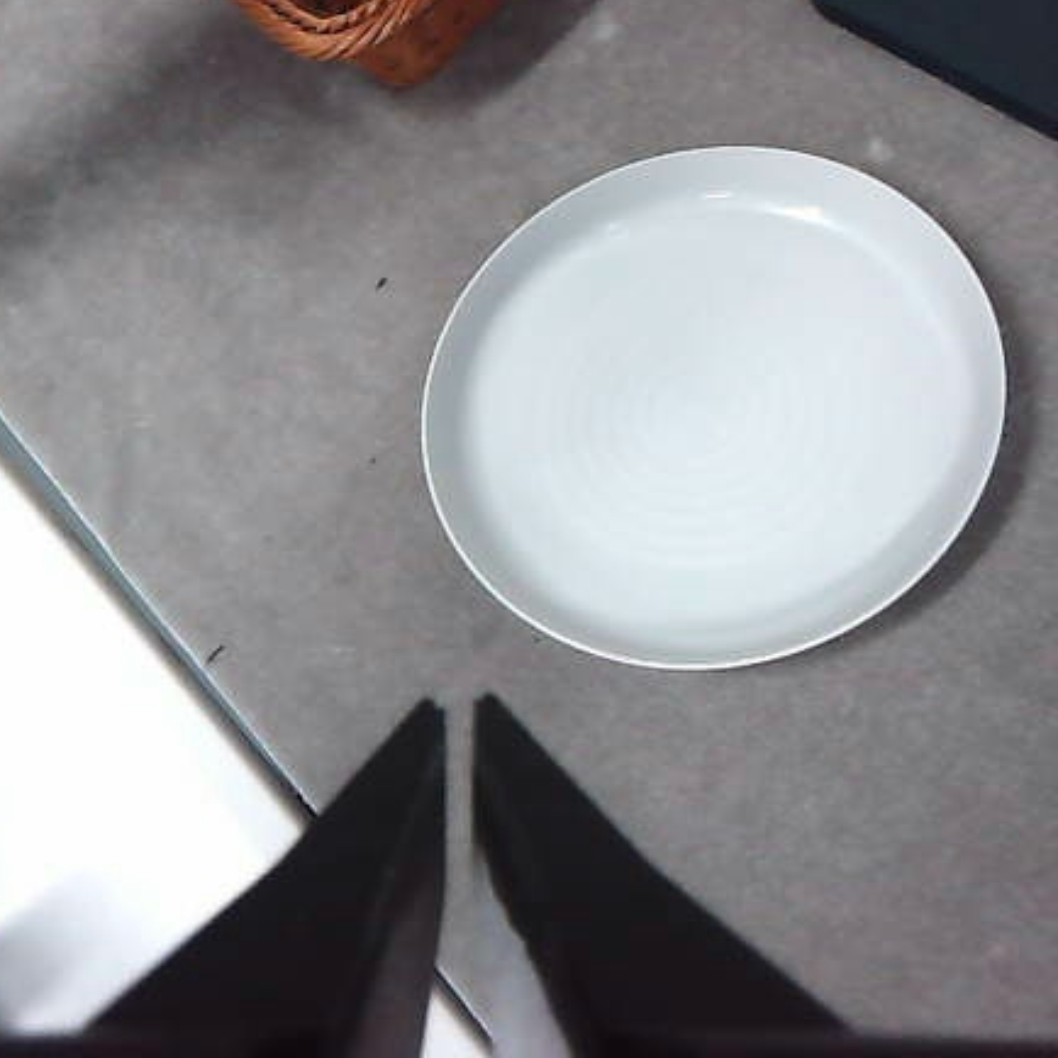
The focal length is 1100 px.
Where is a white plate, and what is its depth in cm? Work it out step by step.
Position in the image: (713, 393)
Endpoints: (425, 407), (1003, 407)
Apparent size = 1003 − 425 = 578 px
Physical size ≈ 18.4 cm
Depth = focal length × physical size ÷ apparent size = 1100 × 18.4 ÷ 578 = 35.0 cm
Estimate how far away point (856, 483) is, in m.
0.342
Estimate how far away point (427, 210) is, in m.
0.447
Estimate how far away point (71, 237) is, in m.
0.511
